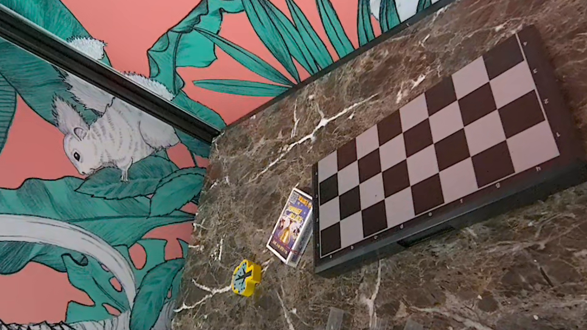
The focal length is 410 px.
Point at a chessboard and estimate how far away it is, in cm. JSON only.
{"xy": [479, 146], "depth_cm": 36.7}
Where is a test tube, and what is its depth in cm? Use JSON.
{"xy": [336, 313], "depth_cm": 46.3}
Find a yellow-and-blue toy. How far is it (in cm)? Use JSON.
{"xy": [248, 273], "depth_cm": 60.3}
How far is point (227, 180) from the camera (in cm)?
77.8
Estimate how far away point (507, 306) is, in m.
0.334
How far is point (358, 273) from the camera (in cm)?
46.3
